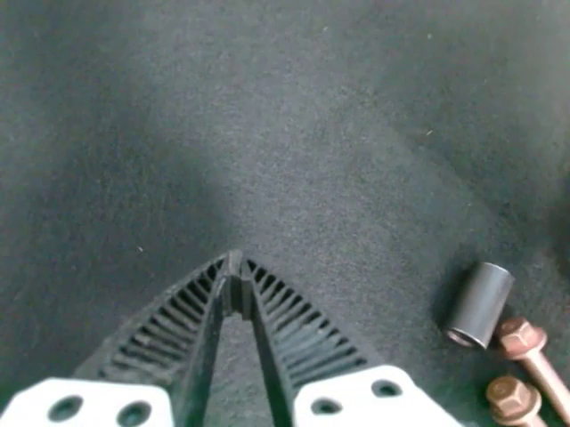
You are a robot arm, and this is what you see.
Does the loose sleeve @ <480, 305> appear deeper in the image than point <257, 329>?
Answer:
yes
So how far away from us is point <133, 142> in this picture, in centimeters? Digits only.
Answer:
17
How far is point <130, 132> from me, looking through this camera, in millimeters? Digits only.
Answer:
174
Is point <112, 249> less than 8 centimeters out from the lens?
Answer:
no
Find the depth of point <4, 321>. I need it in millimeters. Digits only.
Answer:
141
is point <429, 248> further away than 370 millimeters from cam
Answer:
no
